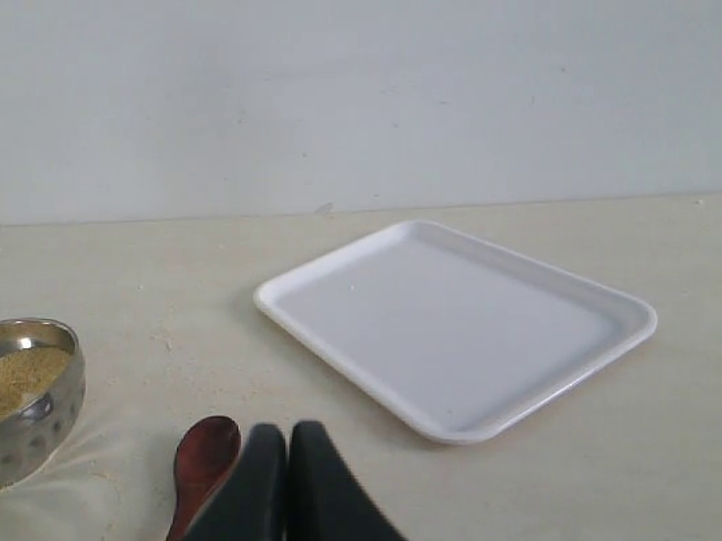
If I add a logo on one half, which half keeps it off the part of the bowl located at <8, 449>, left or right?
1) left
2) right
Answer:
2
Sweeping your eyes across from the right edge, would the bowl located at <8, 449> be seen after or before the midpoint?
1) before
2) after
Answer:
2
